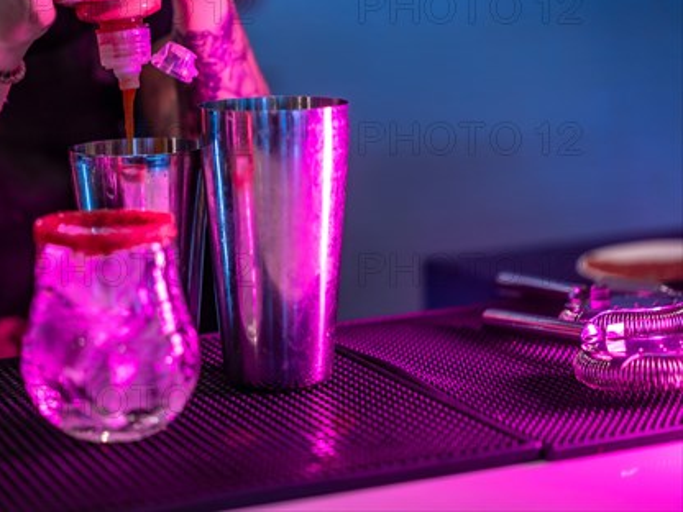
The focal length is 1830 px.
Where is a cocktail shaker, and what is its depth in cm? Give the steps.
Pixel: (278, 232)
Edges: (275, 97), (278, 386)
Size in pixels = sqrt((278 - 275)^2 + (386 - 97)^2) = 289 px
Physical size: about 17.3 cm
Distance from the camera = focal length * physical size / size in pixels = 1830 * 17.3 / 289 = 109.5 cm
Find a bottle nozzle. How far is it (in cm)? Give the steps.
Pixel: (125, 53)
Edges: (123, 28), (128, 89)
Size in pixels = sqrt((128 - 123)^2 + (89 - 28)^2) = 61 px
Physical size: about 3.8 cm
Distance from the camera = focal length * physical size / size in pixels = 1830 * 3.8 / 61 = 114.0 cm
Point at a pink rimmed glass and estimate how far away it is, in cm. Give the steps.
Pixel: (109, 325)
Edges: (104, 210), (114, 440)
Size in pixels = sqrt((114 - 104)^2 + (440 - 210)^2) = 230 px
Physical size: about 12.5 cm
Distance from the camera = focal length * physical size / size in pixels = 1830 * 12.5 / 230 = 99.5 cm
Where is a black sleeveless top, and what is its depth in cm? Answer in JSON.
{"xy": [2, 169], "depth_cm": 152.6}
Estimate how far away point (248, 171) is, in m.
1.080
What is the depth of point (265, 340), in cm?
110.3
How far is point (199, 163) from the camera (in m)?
1.121
